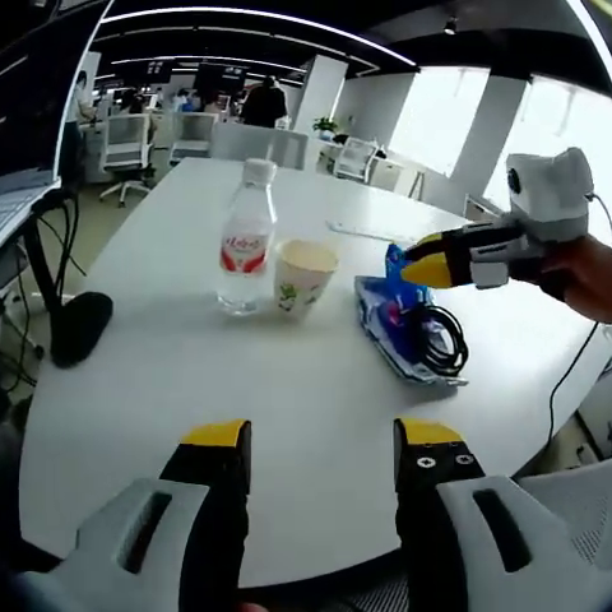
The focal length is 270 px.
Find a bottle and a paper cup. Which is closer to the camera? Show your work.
Bottle: pixel (247, 232), depth ≈ 24.1 cm
Paper cup: pixel (298, 279), depth ≈ 28.6 cm
Compare the depths: 24.1 < 28.6
Closer: bottle
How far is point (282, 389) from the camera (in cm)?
24.9
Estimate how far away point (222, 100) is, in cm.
231.8
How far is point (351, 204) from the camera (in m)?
0.809
